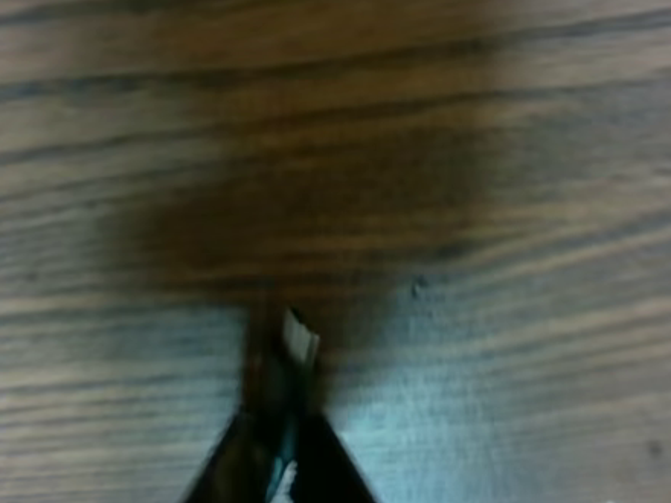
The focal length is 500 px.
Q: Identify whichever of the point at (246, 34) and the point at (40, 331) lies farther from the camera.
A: the point at (40, 331)
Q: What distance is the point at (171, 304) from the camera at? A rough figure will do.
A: 0.09 m
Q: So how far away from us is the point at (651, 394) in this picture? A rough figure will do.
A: 0.10 m
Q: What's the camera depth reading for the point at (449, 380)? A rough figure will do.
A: 0.09 m
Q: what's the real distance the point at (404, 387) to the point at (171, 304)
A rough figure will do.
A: 0.05 m
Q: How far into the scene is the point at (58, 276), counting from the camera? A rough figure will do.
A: 0.08 m
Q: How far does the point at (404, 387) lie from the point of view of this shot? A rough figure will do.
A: 0.09 m
